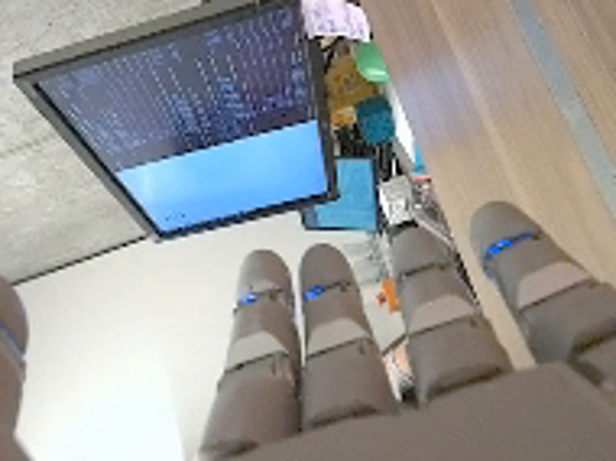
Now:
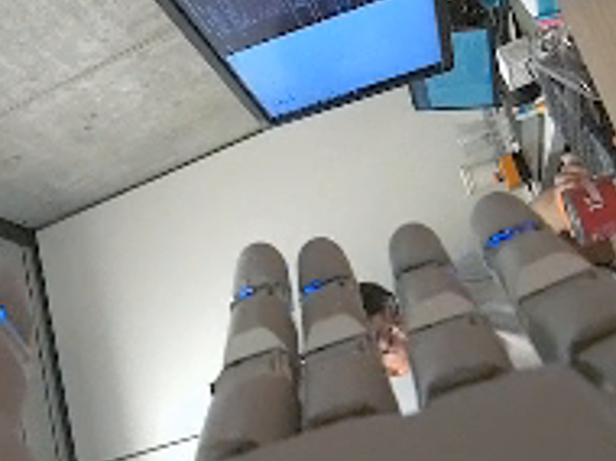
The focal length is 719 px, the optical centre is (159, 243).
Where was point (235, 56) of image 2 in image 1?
[124, 173]
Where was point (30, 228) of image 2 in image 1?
out of view
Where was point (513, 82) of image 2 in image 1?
[393, 217]
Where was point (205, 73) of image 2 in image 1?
[98, 180]
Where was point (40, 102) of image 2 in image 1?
out of view
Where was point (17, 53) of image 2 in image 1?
out of view
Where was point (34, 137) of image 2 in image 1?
out of view
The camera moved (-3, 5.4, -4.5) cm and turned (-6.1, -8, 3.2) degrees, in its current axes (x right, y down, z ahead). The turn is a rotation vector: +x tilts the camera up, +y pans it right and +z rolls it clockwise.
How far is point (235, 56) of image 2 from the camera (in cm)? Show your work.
Match in image 1: (124, 173)
Lens distortion: small, but non-square pixels can throw off triangulation
Depth ≈ 119.7 cm
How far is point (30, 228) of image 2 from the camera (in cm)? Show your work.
Match in image 1: out of view, so can't triangulate
Depth ≈ 286.2 cm
